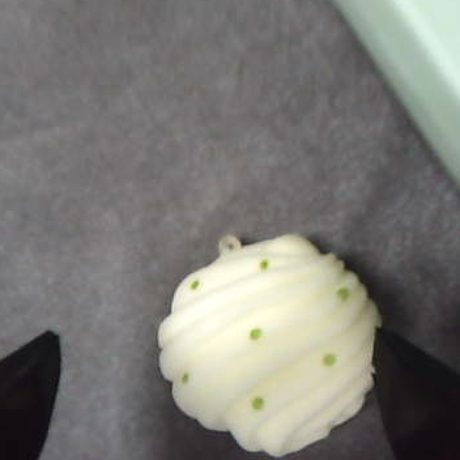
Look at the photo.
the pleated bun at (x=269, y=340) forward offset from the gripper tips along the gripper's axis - 1.4 cm
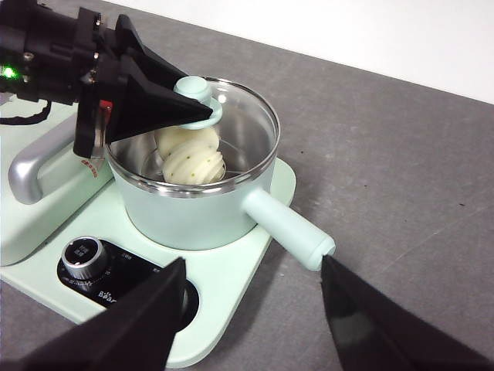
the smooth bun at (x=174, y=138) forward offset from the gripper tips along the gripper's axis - 22.7 cm
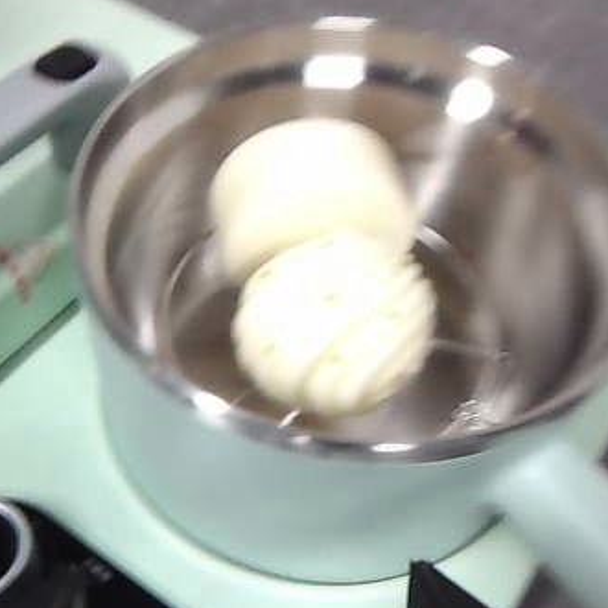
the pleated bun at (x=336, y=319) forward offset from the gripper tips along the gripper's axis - 11.1 cm
